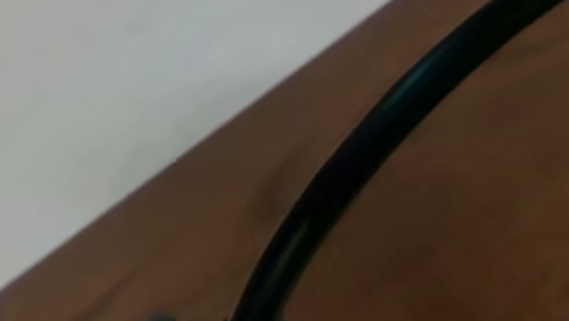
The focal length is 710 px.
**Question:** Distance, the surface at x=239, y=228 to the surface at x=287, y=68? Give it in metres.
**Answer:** 0.143 m

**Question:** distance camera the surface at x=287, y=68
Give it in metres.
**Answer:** 0.599 m

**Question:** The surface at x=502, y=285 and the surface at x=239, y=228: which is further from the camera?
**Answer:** the surface at x=239, y=228

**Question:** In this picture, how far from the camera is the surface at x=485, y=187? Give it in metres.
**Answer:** 0.482 m

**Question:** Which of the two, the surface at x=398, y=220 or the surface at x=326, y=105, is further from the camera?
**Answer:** the surface at x=326, y=105

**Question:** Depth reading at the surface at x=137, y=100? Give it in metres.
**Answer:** 0.557 m

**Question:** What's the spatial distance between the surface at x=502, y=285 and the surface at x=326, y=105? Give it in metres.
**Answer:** 0.200 m

